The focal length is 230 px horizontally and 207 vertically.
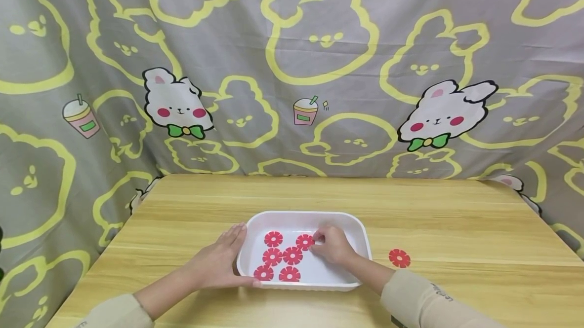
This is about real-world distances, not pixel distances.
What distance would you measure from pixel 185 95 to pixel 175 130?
12.3cm

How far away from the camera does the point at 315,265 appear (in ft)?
1.539

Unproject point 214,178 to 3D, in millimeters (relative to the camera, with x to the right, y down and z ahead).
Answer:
(-230, 48, 689)

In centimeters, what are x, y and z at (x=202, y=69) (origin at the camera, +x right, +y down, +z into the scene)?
(-17.3, -20.5, 44.8)

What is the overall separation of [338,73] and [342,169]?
290 mm

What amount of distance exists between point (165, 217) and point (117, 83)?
362mm

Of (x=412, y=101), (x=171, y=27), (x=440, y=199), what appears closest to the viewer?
(x=171, y=27)

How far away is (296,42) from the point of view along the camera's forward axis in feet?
1.381

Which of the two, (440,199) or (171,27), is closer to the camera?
(171,27)

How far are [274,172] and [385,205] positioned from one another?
1.048 feet

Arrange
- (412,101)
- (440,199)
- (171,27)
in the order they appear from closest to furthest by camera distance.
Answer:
(171,27)
(412,101)
(440,199)

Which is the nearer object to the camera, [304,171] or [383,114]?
[383,114]

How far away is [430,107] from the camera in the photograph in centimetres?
50.9

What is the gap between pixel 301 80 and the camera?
0.458 m

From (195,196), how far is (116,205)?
6.68 inches

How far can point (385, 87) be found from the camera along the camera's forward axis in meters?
0.462

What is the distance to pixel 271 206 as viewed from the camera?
0.600 m

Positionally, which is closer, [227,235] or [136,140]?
[227,235]

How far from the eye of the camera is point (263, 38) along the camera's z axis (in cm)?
41.3

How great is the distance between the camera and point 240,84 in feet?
1.579

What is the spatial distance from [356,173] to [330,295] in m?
0.348

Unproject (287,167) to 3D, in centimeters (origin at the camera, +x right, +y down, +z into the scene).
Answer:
(-1.3, 1.1, 65.5)

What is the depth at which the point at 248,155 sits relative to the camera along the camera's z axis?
2.049 ft
